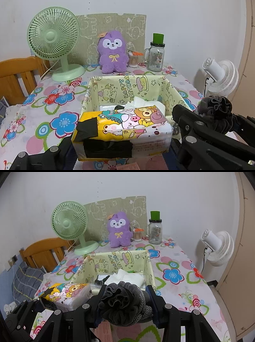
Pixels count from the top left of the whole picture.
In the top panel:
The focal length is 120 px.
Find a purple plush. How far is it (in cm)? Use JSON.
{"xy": [112, 51], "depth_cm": 51.4}
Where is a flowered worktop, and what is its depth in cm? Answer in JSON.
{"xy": [41, 113], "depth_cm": 31.3}
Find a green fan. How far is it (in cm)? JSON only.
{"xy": [54, 41], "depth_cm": 35.4}
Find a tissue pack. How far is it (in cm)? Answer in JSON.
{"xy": [125, 129], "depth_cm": 8.4}
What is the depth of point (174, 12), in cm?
52.1
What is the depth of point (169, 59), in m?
0.69
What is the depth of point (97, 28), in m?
0.55
